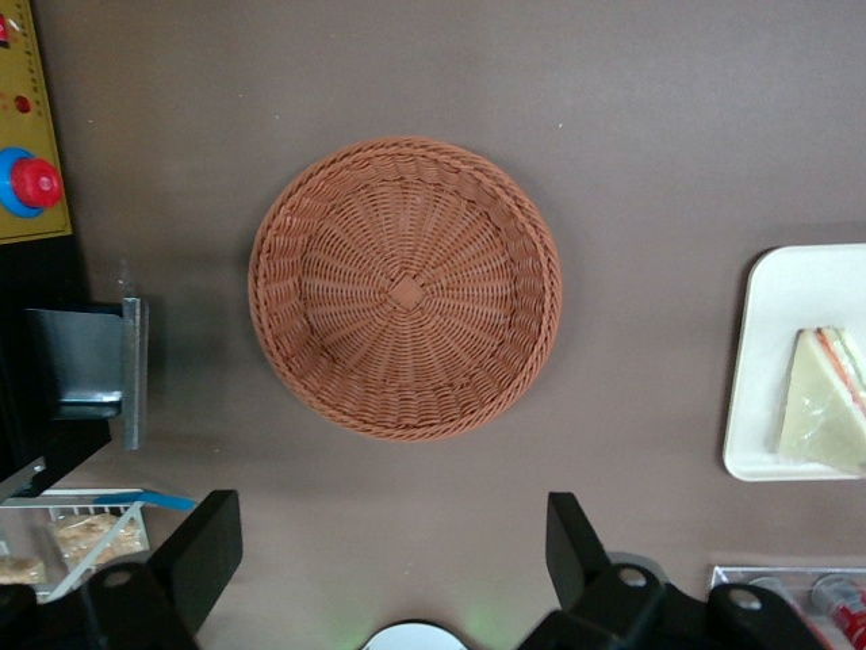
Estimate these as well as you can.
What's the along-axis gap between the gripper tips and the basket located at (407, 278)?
0.372 meters

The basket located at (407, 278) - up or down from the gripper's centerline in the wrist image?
up

